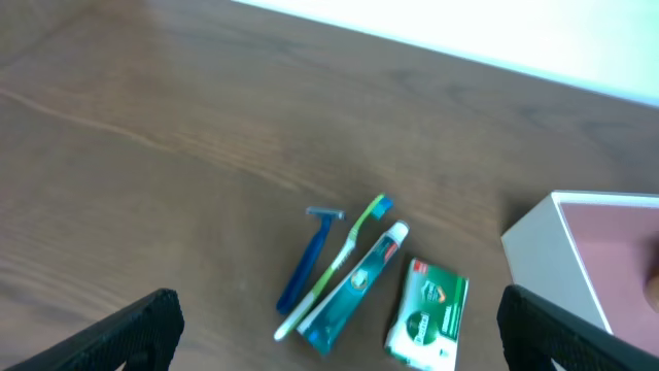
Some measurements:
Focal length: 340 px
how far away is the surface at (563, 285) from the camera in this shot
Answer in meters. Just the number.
0.272

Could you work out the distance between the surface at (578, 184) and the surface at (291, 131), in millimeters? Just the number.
375

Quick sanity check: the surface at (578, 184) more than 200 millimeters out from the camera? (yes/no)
yes

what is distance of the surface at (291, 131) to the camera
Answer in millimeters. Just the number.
432

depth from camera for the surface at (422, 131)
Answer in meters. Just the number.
0.453

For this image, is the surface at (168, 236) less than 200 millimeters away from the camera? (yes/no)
no

